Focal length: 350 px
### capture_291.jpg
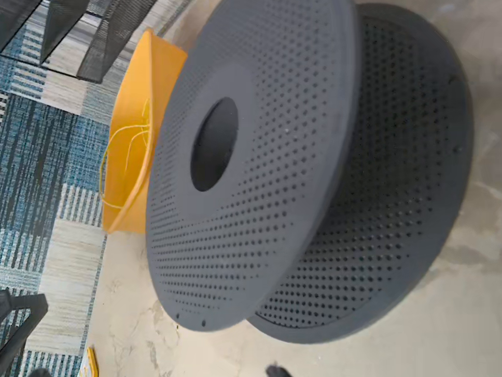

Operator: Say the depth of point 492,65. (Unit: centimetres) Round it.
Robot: approx. 17 cm
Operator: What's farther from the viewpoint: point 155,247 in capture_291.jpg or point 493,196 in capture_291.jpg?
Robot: point 155,247 in capture_291.jpg
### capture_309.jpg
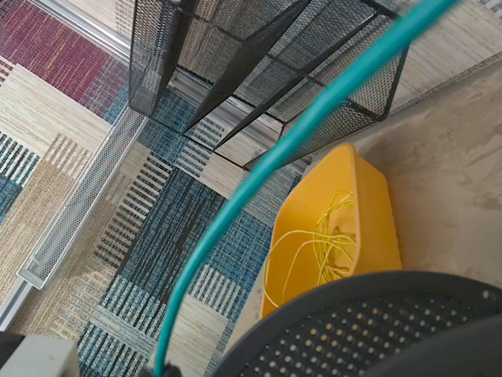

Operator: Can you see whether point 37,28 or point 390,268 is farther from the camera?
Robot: point 37,28
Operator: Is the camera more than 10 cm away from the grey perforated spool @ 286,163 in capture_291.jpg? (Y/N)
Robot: Y
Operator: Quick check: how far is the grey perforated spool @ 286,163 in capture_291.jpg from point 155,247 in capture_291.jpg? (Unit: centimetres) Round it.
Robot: approx. 13 cm
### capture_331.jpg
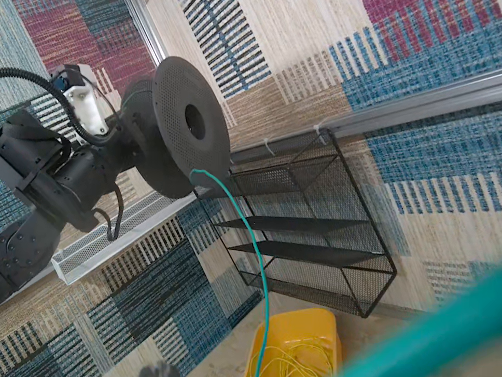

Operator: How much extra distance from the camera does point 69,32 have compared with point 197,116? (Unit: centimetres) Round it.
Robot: approx. 22 cm
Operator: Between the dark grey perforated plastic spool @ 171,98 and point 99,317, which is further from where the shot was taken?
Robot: point 99,317
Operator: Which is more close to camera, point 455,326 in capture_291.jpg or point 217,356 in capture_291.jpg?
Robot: point 455,326 in capture_291.jpg
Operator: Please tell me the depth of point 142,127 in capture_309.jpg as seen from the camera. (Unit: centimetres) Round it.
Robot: approx. 68 cm
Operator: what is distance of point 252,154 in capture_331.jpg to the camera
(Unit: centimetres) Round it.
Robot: approx. 83 cm
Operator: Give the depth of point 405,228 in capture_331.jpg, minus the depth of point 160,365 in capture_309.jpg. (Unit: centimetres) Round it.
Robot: 65 cm
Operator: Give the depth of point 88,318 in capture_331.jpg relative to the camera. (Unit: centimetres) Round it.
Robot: approx. 75 cm
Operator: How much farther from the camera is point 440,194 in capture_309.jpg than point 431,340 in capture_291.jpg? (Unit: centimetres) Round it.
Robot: 26 cm
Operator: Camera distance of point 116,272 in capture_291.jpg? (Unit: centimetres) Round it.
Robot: approx. 53 cm
